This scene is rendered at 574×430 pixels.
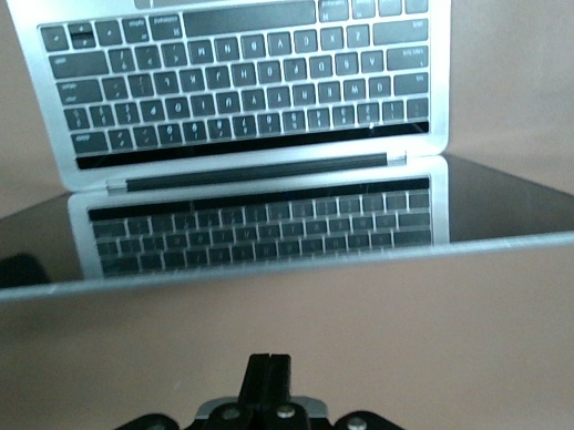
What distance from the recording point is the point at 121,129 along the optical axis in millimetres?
324

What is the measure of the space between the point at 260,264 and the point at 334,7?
7.71 inches

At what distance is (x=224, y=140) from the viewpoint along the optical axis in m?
0.327

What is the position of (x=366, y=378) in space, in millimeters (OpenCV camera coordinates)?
(77, 159, 415)

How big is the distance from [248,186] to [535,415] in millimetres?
385

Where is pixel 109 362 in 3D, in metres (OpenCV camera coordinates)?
(-0.166, 0.138, 0.402)

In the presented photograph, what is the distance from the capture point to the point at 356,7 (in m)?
0.297

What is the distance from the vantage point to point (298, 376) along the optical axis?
0.412m

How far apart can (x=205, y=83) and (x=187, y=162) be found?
0.061m

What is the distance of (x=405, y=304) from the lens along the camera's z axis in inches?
15.25

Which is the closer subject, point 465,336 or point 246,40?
point 246,40

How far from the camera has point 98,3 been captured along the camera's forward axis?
0.965 feet

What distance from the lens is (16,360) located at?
1.309 feet

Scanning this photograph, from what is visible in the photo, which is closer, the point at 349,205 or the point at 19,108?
the point at 349,205

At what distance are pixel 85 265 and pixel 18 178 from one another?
17.9cm

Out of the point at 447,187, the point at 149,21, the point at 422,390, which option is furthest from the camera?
the point at 422,390

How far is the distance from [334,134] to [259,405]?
23.7cm

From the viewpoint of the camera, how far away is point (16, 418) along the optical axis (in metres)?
0.421

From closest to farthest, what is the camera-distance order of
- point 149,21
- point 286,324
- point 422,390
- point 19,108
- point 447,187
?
1. point 447,187
2. point 149,21
3. point 19,108
4. point 286,324
5. point 422,390

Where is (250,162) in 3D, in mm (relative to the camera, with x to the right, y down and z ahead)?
(-28, -41, 333)

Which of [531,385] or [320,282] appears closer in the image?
[320,282]

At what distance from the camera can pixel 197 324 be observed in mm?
390

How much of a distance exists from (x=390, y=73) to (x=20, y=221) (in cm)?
29.0
